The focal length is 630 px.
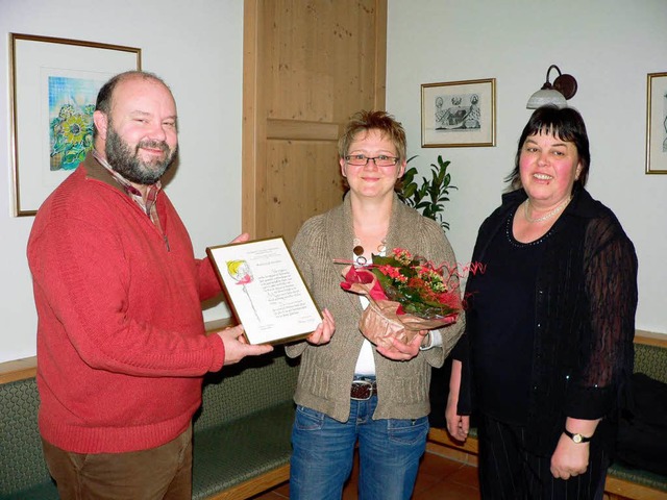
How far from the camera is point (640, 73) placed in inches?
147

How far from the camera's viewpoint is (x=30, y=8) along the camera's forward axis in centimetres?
275

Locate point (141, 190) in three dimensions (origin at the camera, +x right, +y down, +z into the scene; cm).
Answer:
(-61, -19, 200)

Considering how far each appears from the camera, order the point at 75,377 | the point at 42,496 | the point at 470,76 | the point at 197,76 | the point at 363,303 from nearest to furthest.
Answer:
the point at 75,377, the point at 363,303, the point at 42,496, the point at 197,76, the point at 470,76

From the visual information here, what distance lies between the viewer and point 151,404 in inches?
74.5

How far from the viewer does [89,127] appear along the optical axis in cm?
297

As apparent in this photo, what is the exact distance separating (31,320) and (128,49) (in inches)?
54.8

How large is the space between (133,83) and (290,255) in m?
0.76

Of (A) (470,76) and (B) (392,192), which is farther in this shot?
(A) (470,76)

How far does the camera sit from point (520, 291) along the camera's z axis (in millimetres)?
2004

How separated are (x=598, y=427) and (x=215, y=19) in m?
2.87

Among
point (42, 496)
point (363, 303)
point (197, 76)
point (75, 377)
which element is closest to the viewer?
point (75, 377)

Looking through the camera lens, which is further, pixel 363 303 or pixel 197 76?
pixel 197 76

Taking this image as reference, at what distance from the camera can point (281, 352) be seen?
3.66 metres

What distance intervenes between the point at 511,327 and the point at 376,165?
71cm

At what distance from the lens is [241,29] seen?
12.2ft

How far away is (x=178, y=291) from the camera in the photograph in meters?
1.95

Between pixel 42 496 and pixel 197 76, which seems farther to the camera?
pixel 197 76

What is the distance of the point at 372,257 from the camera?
1.98 meters

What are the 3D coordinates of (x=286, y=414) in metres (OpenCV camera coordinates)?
(-0.27, 0.92, 3.52)

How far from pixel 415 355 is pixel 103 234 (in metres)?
1.01

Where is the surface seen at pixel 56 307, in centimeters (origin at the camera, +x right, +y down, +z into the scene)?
(-76, 16, 172)

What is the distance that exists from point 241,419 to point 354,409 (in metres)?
1.52
